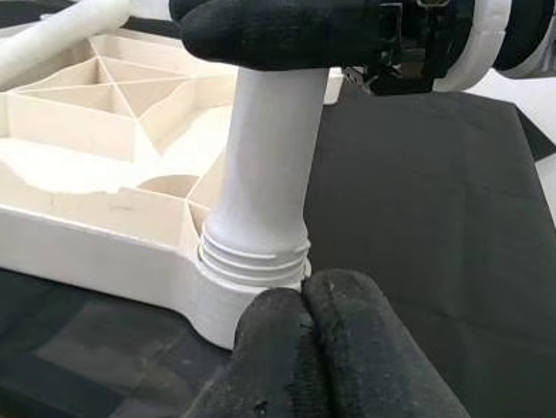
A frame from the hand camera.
How much distance separates the camera from the point at column 53, row 289? (in inches)
11.0 inches.
How much further from the camera does the point at column 502, row 248 appear to be than the point at column 167, row 386? (in inches)
6.2 inches.
Which one is deeper in the image, the point at column 105, row 128 or the point at column 397, row 167?
The point at column 397, row 167.
The point at column 145, row 263 or the point at column 285, row 24: which one is farther away from the camera?
The point at column 145, row 263.
